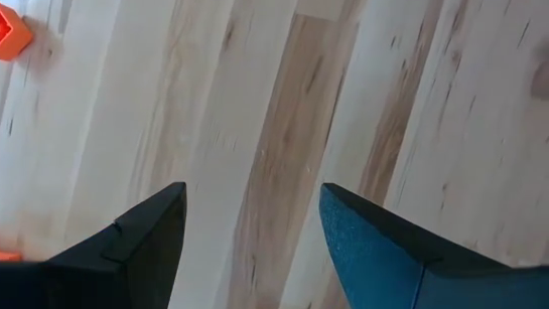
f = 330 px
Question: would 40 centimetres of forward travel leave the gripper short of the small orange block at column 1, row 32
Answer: No.

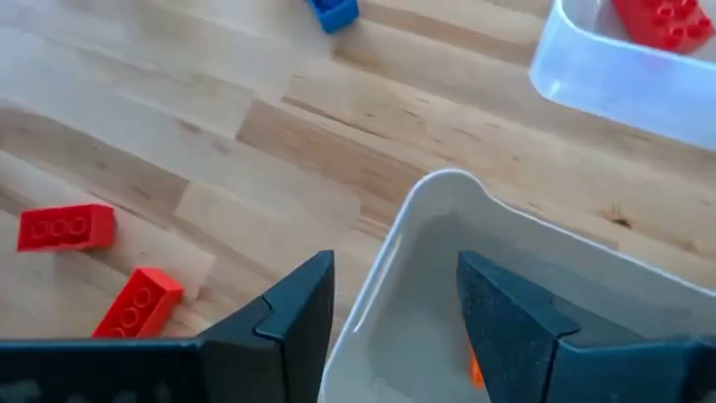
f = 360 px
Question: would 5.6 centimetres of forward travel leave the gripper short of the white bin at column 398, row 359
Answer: Yes.

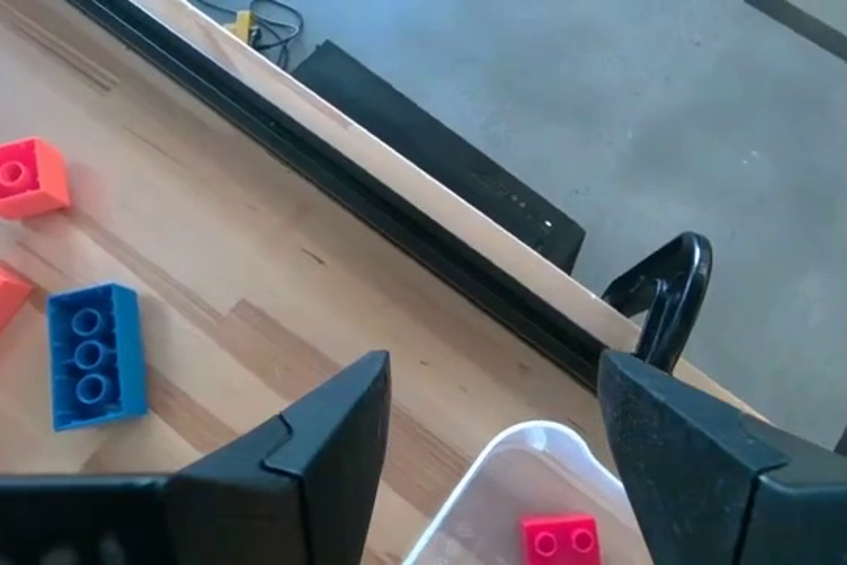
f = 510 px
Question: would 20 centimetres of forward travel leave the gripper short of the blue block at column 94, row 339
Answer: No.

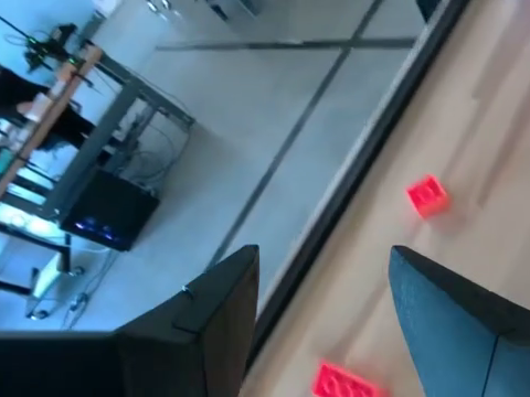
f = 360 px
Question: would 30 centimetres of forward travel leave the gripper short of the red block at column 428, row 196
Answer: No.

